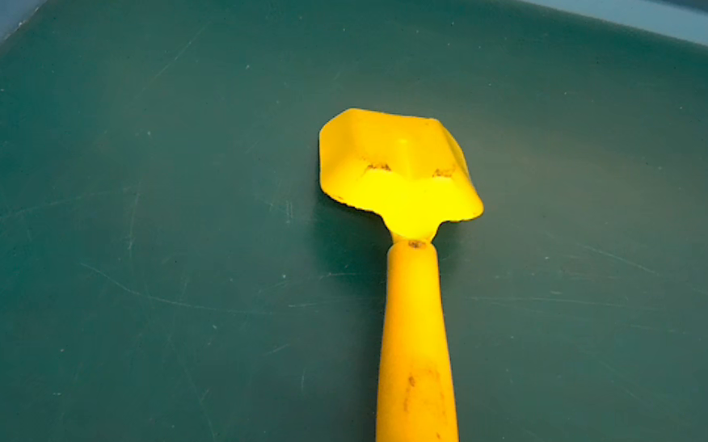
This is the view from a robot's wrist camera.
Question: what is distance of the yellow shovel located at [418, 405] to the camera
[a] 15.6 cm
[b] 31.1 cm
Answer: a

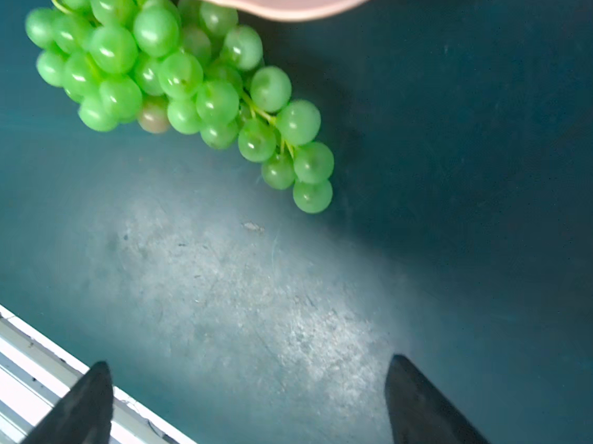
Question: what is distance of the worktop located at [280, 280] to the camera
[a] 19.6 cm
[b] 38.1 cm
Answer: a

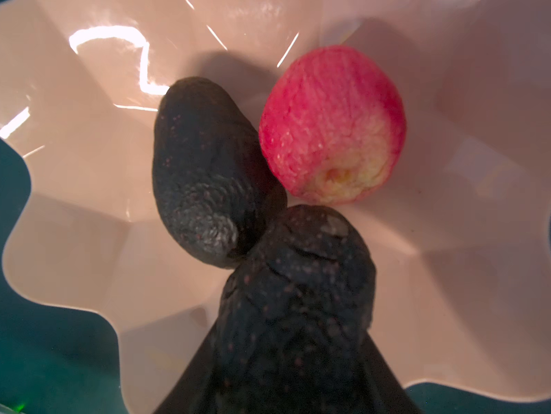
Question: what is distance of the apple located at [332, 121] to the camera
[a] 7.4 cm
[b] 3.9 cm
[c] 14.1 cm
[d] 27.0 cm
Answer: a

